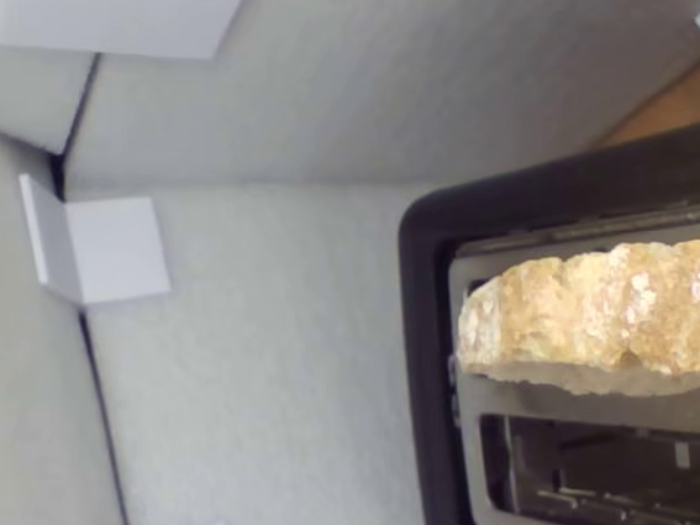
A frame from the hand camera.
Input: Depth of pixel (x=666, y=89) from the viewer? [centimeters] A rough figure will do.
Output: ~74 cm.
Input: Quick check: how far is pixel (x=272, y=308) from pixel (x=368, y=303)? [centimeters] A rough figure will do.
Output: ~8 cm.
Input: Would you say pixel (x=22, y=169) is behind pixel (x=368, y=303), depth-wise, from the camera's view?
Output: No.
Input: Is pixel (x=272, y=308) in excess of 100 cm from the lens?
Output: No.
Input: Please tell me the depth of pixel (x=393, y=140) as seen from the camera. [centimeters] A rough figure will do.
Output: ~69 cm.
Input: does the camera sit more than 100 cm from pixel (x=233, y=450)
Output: No.
